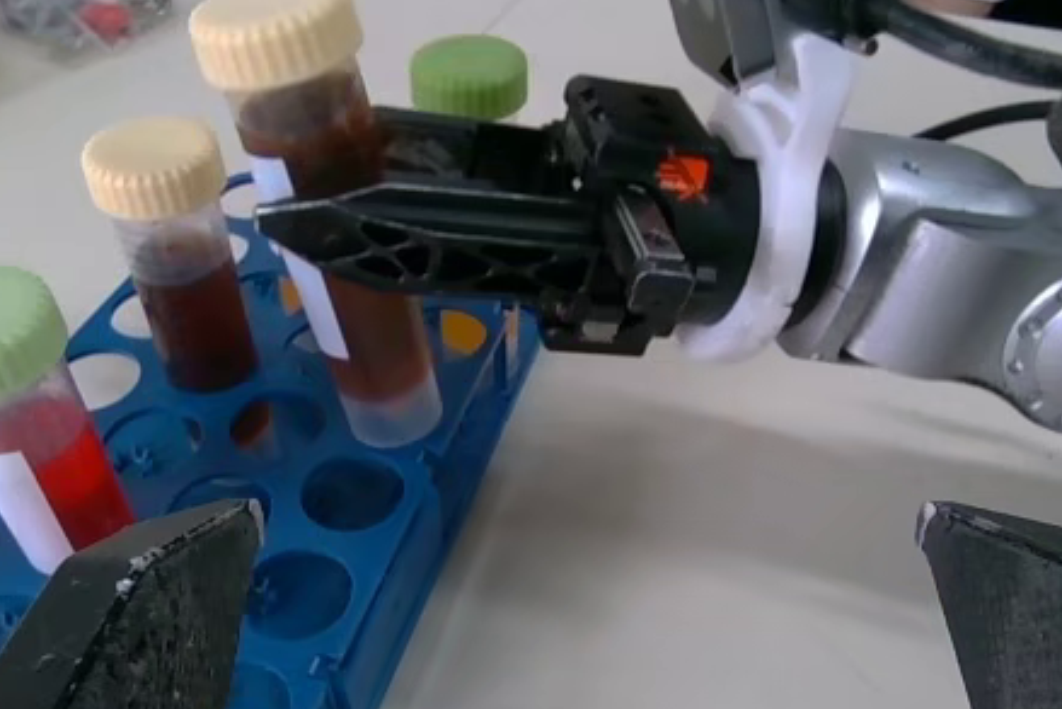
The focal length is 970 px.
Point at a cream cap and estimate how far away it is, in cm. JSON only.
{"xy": [267, 35], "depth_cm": 18.8}
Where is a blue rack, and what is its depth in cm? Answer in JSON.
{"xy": [364, 526], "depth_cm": 26.7}
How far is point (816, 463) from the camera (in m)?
0.328
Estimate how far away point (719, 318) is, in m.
0.237
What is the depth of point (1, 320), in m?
0.202
